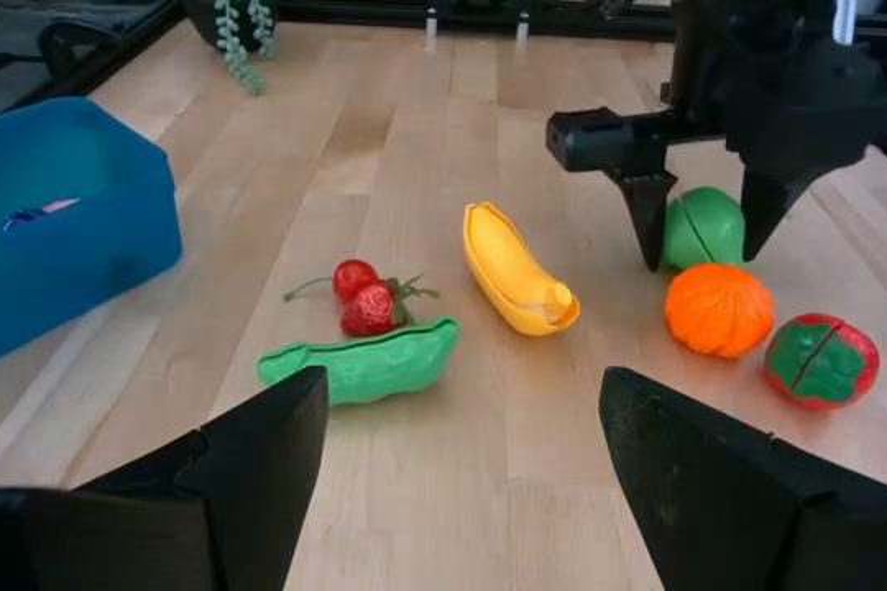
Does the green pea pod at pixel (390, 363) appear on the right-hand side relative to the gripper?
nope
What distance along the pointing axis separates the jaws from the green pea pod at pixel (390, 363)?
About 0.118 m, forward only.
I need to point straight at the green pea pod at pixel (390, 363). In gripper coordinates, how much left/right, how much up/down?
It's 0.022 m to the left and 0.052 m down.
